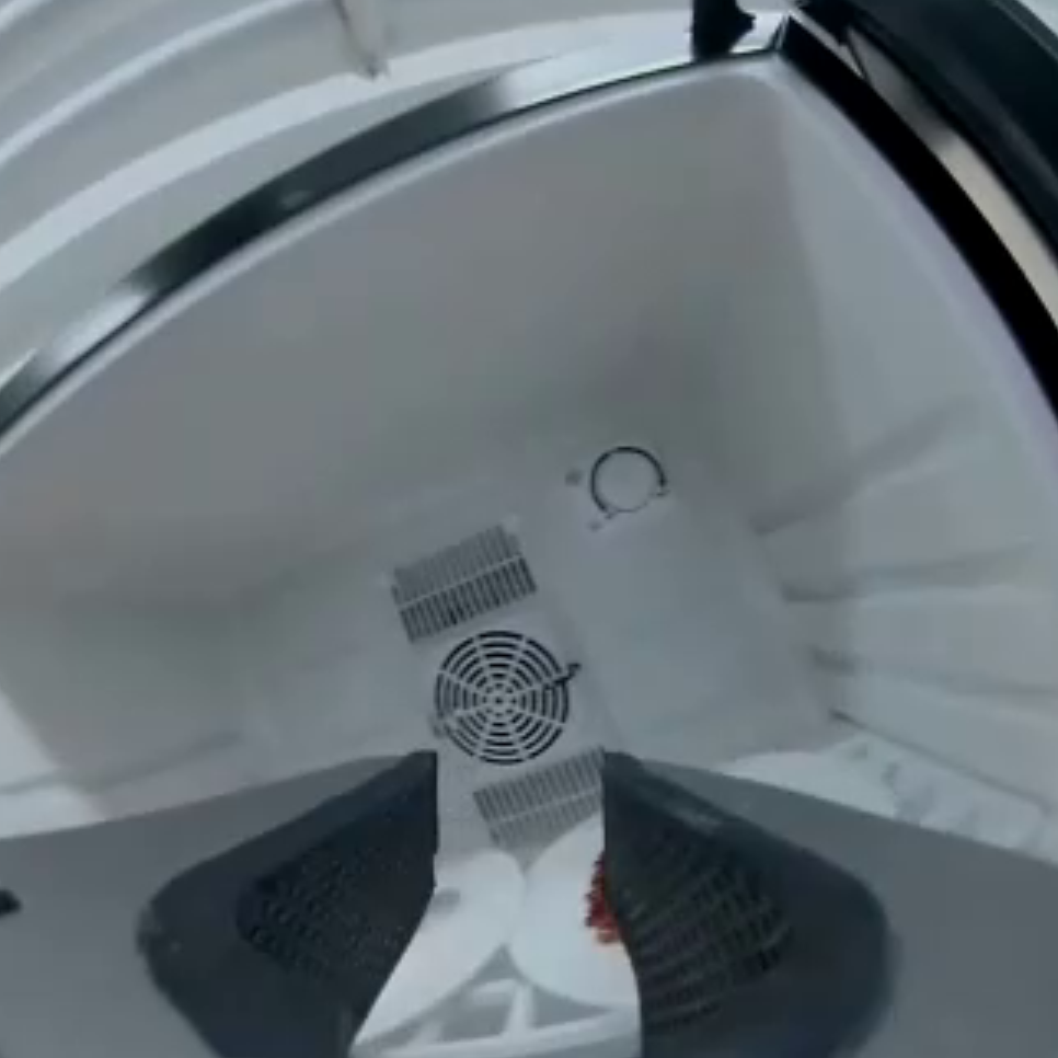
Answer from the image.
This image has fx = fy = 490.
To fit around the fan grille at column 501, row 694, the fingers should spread 81 millimeters.
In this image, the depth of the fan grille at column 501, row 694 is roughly 282 millimeters.
